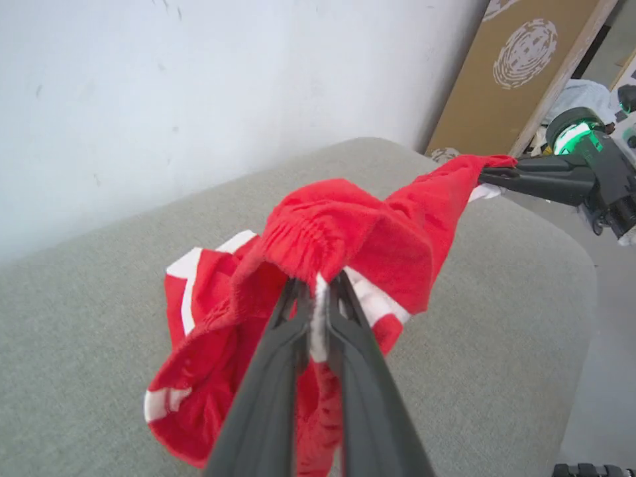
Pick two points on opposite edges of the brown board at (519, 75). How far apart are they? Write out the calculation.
Actual size ≈ 27.3 cm
Edge pixels: (471, 46), (555, 98)
Apparent size = √((555 − 471)² + (98 − 46)²) = 99 px
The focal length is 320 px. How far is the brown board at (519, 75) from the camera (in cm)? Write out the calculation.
Distance = focal length × actual size ÷ apparent size = 320 × 27.3 ÷ 99 = 88.2 cm
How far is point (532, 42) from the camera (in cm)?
81.4
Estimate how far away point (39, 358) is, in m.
0.245
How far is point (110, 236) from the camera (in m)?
0.359
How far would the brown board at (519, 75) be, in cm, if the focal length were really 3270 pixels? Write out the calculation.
Distance = focal length × actual size ÷ apparent size = 3270 × 27.3 ÷ 99 = 901.7 cm
